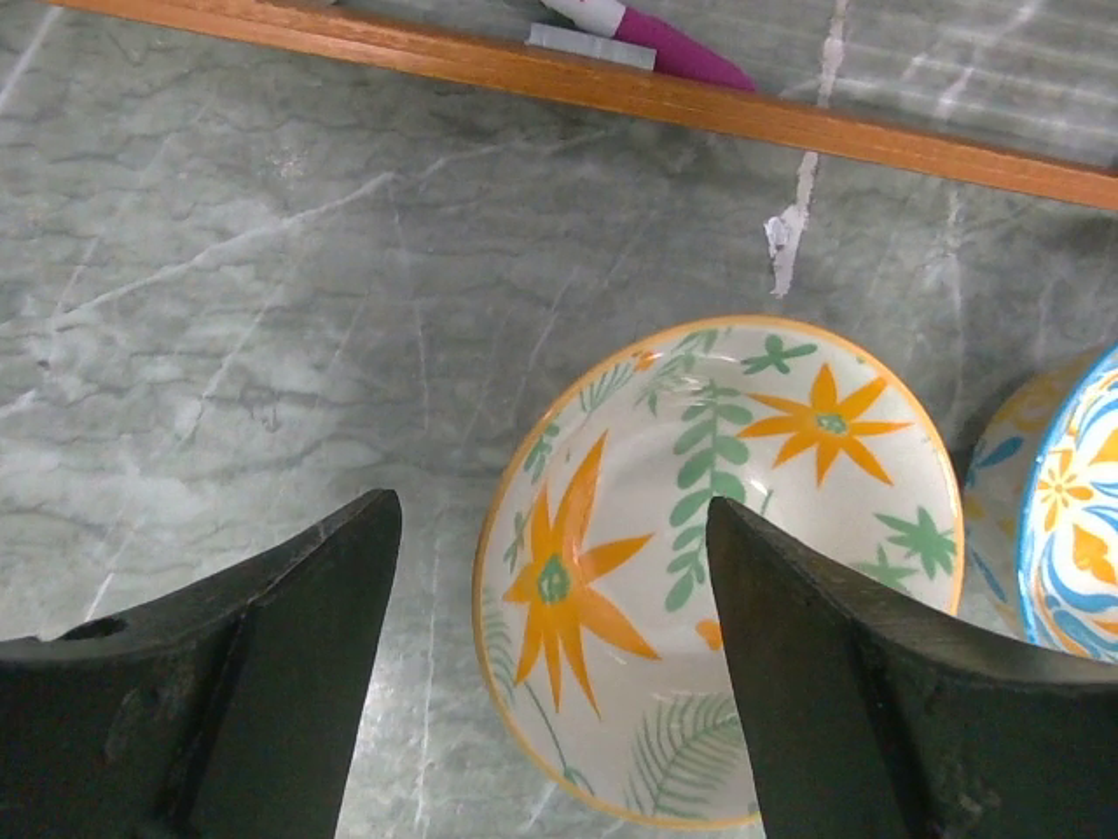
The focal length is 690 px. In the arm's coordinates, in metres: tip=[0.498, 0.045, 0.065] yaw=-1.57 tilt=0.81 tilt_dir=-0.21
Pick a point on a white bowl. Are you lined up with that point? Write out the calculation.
White bowl: at (762, 411)
Where the gripper would land if it went straight down: (546, 494)
Gap right in the image ≈ 0.061 m
Gap up in the image ≈ 0.019 m
Image right, in the arm's axes = (cos(yaw), sin(yaw)) = (cos(-1.57), sin(-1.57)) = (0.001, -1.000)
Image up, in the arm's axes = (-sin(yaw), cos(yaw)) = (1.000, 0.001)
Move = gap right · image right + gap up · image up = 0.061 · (0.001, -1.000) + 0.019 · (1.000, 0.001) = (0.019, -0.061) m
Target = tip + move = (0.498, 0.045) + (0.019, -0.061) = (0.517, -0.016) m
Length of the move = √(0.019² + (-0.061)²) = 0.064 m
Lined up (within 0.02 m)? 0.064 ≥ 0.02, so no
